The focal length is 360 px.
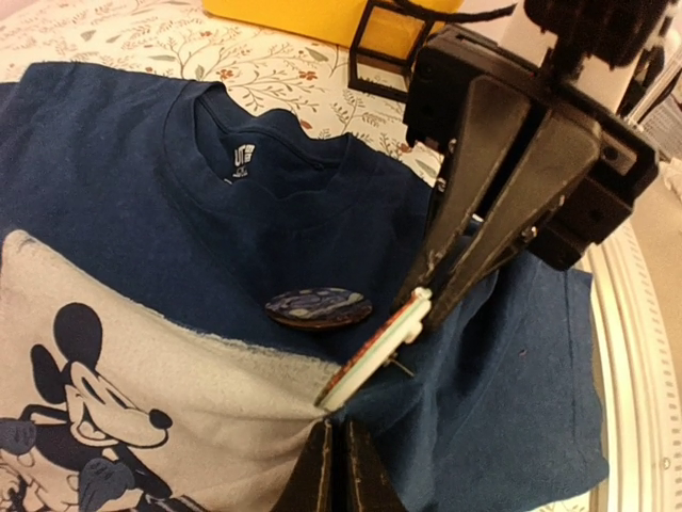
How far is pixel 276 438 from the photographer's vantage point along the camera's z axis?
98 mm

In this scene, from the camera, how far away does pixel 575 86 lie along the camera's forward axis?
0.104 meters

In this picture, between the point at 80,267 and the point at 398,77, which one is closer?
the point at 80,267

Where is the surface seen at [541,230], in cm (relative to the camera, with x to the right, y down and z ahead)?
(8.5, -0.8, 13.5)

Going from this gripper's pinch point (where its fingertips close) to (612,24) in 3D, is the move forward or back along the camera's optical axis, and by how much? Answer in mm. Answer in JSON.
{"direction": "back", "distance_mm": 33}

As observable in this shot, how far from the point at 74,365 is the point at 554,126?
18.4 centimetres

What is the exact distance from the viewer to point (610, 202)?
109 millimetres

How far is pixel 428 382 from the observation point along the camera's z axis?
0.315 ft

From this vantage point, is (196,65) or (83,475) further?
(196,65)

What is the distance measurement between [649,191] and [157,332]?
669 mm

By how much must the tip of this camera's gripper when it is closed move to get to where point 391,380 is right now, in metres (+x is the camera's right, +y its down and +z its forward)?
(0.015, -0.016, 0.003)

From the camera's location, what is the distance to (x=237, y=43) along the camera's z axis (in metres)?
0.314

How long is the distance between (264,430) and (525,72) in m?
0.146

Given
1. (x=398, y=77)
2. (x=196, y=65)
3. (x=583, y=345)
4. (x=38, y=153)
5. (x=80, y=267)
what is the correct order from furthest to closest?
(x=398, y=77) → (x=196, y=65) → (x=583, y=345) → (x=38, y=153) → (x=80, y=267)

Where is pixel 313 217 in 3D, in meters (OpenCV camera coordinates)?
(-0.014, -0.019, 0.204)

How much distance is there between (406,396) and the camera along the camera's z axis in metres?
0.093

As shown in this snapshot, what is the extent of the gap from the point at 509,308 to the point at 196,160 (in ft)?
0.684

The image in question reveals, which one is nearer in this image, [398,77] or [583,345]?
[583,345]

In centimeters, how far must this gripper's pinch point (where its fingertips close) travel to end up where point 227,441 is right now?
3.8

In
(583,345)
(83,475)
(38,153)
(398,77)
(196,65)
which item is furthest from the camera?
(398,77)

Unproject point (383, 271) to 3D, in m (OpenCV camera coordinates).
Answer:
(0.023, 0.011, 0.188)

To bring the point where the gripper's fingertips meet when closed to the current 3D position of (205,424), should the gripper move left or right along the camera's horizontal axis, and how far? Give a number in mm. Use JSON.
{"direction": "left", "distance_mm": 43}

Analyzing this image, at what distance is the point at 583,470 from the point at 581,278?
14.3 centimetres

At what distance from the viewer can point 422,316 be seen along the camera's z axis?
8.8 cm

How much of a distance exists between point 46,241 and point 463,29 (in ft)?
0.742

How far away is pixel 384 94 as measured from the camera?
315 mm

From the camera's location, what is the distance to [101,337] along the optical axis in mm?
108
